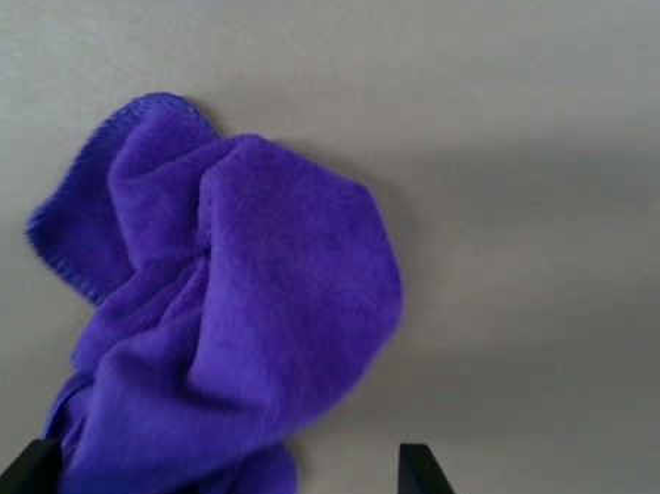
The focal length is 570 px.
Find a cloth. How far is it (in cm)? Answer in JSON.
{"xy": [226, 335], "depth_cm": 14.1}
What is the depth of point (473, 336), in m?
0.204
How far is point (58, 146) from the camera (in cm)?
19.6
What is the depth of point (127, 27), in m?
0.186
